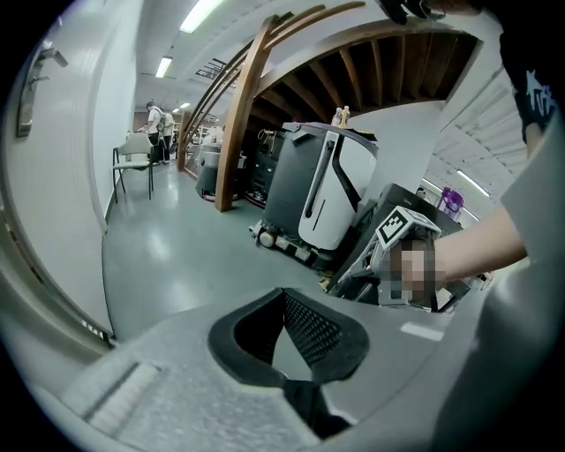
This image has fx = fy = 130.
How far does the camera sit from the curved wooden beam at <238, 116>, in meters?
1.021m.
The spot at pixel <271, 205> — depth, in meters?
1.051m.
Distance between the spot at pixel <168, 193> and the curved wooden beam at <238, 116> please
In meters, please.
1.378m.
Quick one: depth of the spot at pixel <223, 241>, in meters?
1.095m.
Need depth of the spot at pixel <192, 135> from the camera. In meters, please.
1.808m.
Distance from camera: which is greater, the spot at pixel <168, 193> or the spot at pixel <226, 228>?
The spot at pixel <168, 193>.
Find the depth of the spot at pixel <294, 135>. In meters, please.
0.798m.
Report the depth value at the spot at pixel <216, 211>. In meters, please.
1.465m.
